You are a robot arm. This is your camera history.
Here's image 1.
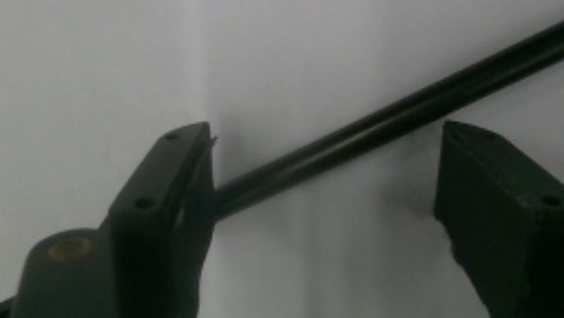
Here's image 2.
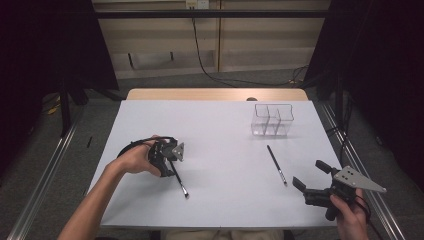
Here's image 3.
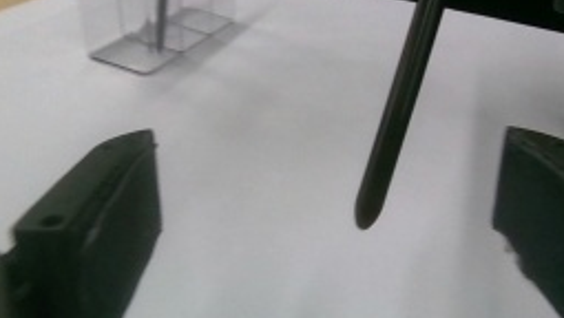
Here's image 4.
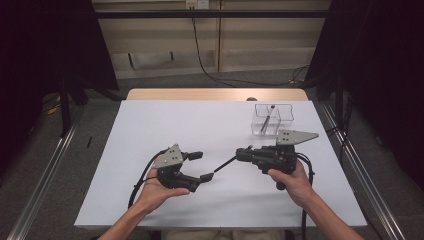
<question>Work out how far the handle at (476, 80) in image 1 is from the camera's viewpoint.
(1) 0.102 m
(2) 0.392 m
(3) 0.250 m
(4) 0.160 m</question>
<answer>1</answer>
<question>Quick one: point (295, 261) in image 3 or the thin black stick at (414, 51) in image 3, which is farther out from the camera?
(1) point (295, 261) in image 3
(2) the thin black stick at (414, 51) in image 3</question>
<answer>1</answer>
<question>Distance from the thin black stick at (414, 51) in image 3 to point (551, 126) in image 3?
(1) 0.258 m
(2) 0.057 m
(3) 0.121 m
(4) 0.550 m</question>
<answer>1</answer>
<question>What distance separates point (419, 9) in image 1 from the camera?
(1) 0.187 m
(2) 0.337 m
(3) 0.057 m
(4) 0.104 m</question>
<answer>4</answer>
